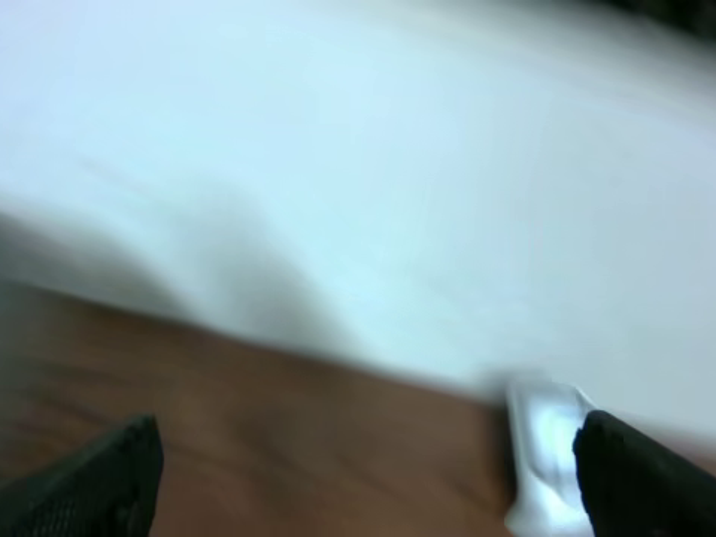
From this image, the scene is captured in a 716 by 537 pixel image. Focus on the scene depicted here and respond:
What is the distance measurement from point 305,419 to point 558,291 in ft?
0.86

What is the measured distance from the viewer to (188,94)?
32.0 cm

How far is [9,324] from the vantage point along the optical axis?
454 millimetres

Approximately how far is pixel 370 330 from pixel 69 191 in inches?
11.22

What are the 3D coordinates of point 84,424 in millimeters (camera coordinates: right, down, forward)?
(-232, 132, 410)

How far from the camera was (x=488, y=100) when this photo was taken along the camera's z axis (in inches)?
12.16

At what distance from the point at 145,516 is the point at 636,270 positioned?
1.345ft

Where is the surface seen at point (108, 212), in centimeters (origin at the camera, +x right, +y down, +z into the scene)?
(-20.2, -4.5, 39.2)

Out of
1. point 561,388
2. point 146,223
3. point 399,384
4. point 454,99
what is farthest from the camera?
point 399,384

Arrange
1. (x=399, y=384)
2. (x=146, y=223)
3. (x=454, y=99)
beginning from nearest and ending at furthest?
(x=454, y=99)
(x=146, y=223)
(x=399, y=384)

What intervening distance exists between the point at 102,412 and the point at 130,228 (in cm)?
16.2

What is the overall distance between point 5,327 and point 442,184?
419 mm

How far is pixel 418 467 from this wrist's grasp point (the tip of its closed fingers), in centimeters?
40.0

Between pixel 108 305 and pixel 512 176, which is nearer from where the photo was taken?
pixel 512 176

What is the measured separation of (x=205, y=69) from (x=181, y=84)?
2.1 centimetres

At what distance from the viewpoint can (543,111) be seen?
310 millimetres

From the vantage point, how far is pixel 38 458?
0.38 meters

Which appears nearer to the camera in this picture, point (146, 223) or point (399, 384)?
point (146, 223)

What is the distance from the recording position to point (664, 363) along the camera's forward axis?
1.573 feet

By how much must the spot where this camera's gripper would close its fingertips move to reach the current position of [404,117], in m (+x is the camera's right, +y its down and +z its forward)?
(0.031, -0.134, 0.225)

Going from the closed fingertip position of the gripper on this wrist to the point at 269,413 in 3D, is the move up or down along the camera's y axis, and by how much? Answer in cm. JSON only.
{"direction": "down", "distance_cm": 10.3}

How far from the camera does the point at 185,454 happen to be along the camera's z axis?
413 millimetres

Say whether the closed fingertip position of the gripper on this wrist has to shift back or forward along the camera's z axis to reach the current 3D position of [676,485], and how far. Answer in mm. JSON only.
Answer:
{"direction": "back", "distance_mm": 29}

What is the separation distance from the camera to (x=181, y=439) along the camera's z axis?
1.383 feet

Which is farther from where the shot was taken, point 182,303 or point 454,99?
point 182,303

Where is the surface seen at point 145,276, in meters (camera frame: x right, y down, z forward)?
(-0.195, 0.008, 0.445)

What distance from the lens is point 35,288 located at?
481mm
